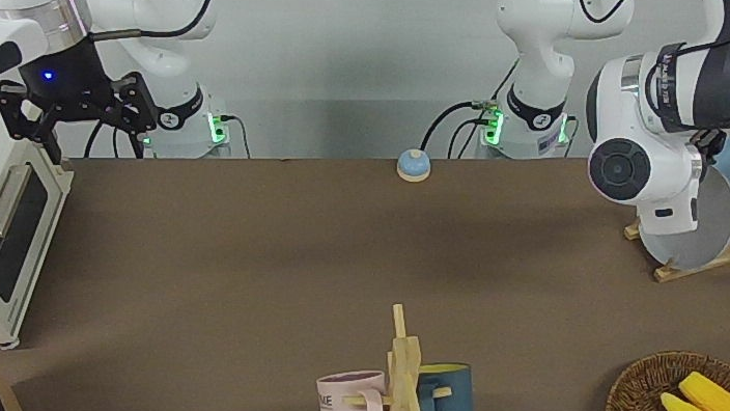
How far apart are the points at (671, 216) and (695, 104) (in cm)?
18.2
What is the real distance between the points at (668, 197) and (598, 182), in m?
0.126
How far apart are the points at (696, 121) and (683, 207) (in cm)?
14.4
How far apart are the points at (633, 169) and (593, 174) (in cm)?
4.6
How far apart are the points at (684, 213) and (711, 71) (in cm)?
20.5
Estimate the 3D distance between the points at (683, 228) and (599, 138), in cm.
19.4
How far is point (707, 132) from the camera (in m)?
0.891
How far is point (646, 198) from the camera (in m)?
0.742
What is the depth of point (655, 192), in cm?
73.7
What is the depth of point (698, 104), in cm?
69.2
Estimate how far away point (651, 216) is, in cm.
84.8
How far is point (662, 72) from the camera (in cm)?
71.2
